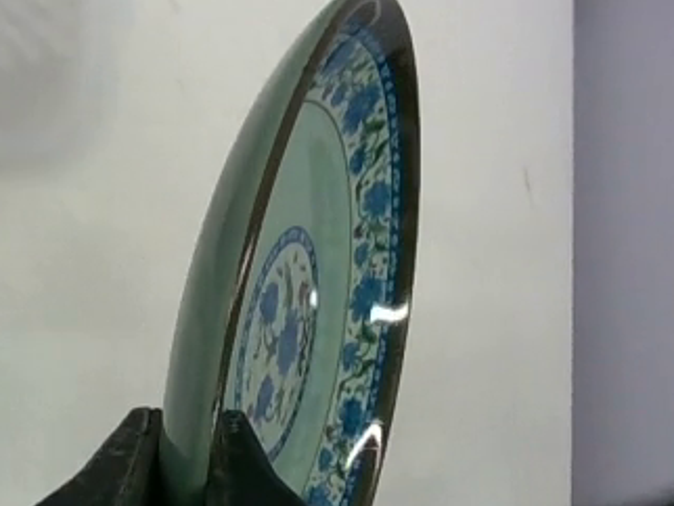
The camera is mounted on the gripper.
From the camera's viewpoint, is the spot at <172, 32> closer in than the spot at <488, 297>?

yes

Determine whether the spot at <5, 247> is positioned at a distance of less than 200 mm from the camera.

no

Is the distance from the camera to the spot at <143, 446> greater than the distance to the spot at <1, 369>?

no

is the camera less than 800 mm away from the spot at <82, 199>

yes

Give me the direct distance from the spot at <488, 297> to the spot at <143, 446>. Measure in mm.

610 mm

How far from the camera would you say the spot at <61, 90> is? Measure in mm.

383 mm

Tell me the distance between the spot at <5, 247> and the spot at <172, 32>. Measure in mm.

157 mm

